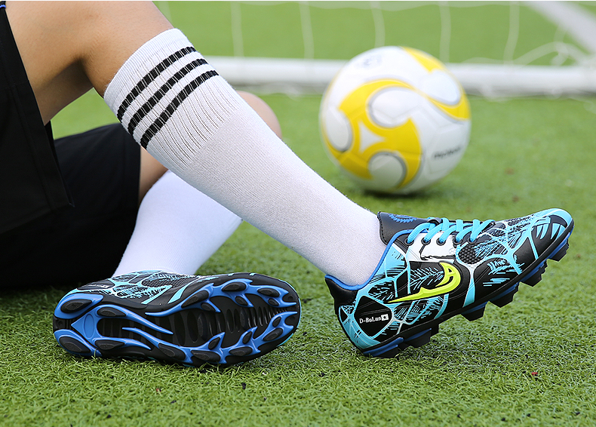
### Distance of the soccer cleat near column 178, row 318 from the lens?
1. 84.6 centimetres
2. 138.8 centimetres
1

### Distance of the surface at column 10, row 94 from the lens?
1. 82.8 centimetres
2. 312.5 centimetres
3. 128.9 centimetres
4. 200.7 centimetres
1

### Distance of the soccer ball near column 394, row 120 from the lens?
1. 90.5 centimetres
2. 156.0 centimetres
2

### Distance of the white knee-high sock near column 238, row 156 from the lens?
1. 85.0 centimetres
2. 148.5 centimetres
1

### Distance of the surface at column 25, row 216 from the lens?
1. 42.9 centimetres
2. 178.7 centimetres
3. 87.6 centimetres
3

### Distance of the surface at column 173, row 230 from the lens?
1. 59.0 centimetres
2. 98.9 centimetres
2

